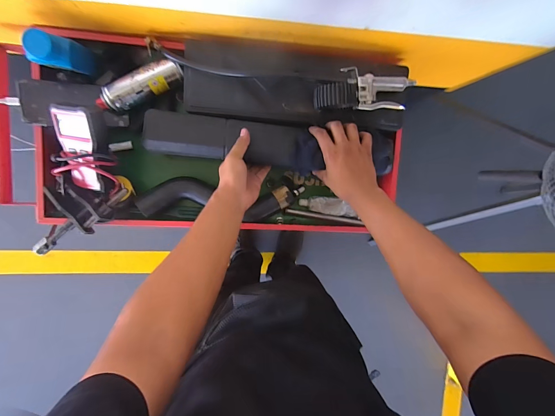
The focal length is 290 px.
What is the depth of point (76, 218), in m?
0.51
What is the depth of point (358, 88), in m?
0.52
